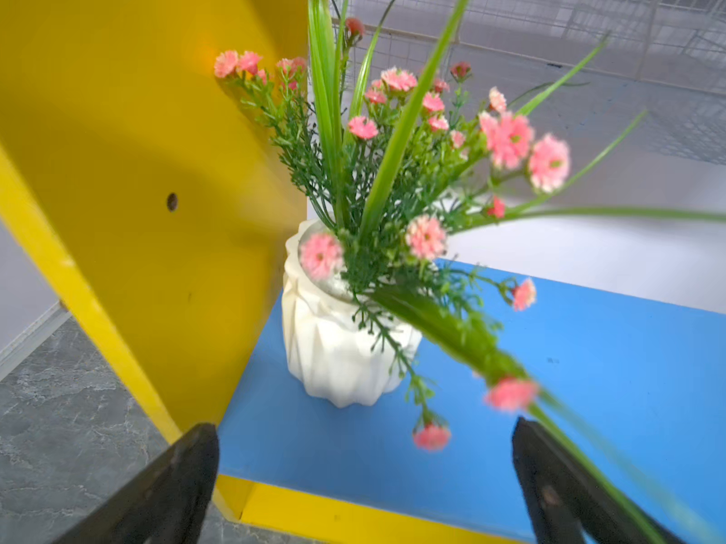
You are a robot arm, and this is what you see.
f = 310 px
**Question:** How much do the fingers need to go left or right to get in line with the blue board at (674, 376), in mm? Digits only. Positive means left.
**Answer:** -244

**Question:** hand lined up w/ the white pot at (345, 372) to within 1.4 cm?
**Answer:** no

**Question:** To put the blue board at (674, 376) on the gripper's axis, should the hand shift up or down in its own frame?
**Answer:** down

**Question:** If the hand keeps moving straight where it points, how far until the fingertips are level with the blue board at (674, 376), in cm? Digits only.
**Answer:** 11.2

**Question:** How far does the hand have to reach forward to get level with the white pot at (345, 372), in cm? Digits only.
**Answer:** 5.9

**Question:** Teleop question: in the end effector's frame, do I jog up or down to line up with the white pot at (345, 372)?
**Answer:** down

